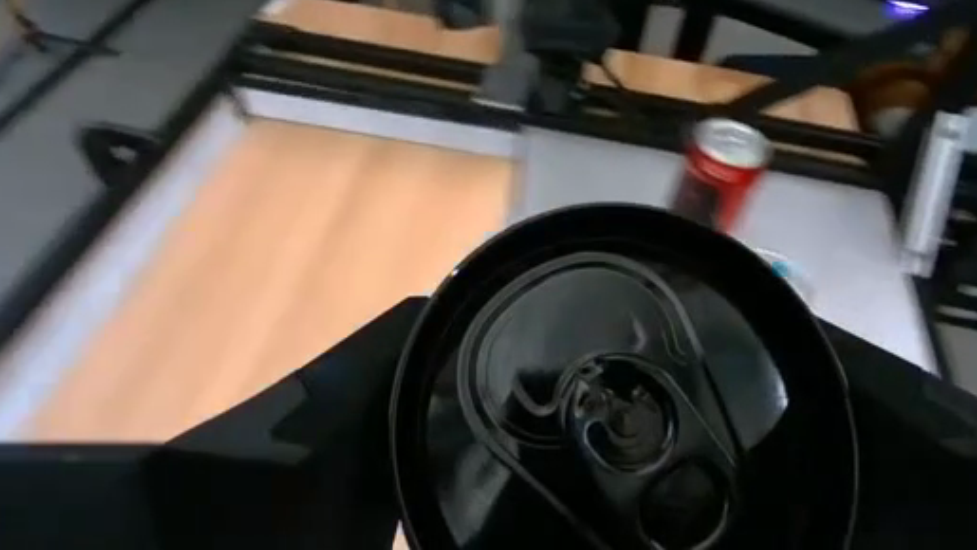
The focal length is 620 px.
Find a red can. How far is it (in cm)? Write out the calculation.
Location: (727, 154)
Opposite edges: (685, 158), (752, 185)
Apparent size = sqrt((752 - 685)^2 + (185 - 158)^2) = 72 px
True size ≈ 5.7 cm
Distance from the camera = focal length * true size / apparent size = 620 * 5.7 / 72 = 49.1 cm
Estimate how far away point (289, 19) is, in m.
0.768
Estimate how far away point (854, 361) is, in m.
0.078
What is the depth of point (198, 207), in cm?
37.3
